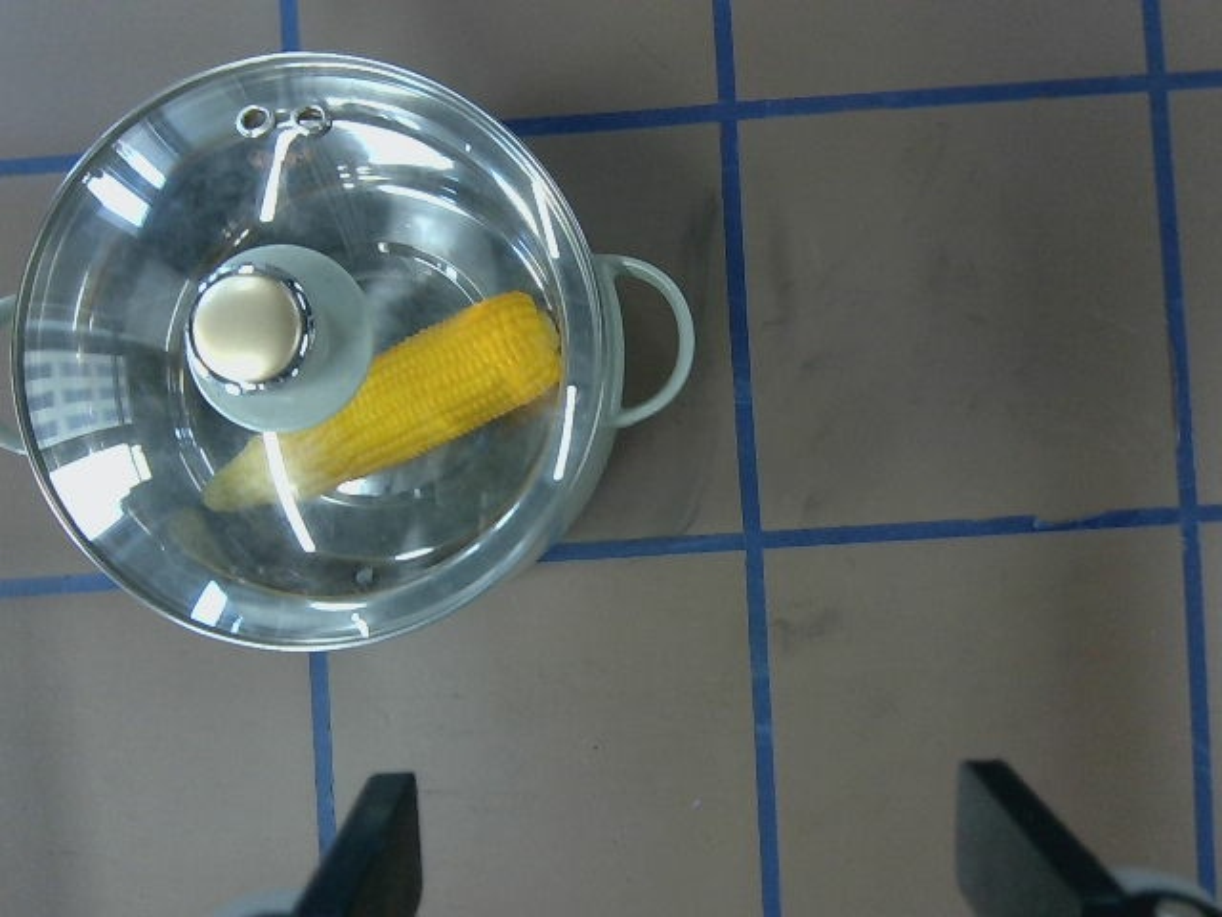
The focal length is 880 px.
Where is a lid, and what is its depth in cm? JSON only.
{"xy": [294, 211], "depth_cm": 41.7}
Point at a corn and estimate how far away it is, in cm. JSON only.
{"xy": [482, 363], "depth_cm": 39.4}
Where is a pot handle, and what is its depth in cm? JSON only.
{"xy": [613, 266], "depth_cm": 36.9}
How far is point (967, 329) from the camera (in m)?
0.481
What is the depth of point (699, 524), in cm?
48.4
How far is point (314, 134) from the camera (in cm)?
38.4
